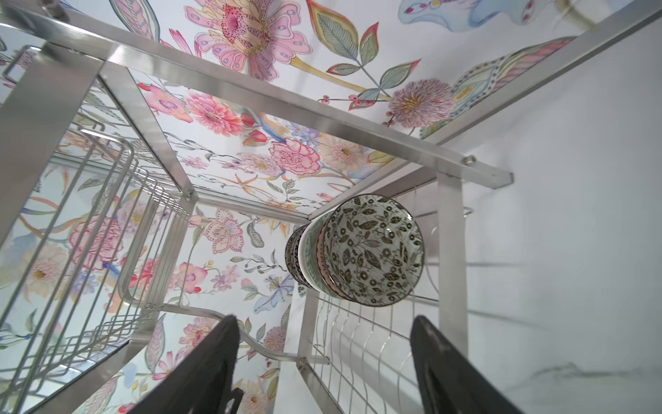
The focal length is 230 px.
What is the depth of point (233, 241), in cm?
90.6
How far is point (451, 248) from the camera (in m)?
0.195
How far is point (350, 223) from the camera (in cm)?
29.9
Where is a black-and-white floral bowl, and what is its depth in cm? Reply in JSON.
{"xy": [372, 250], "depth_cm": 30.1}
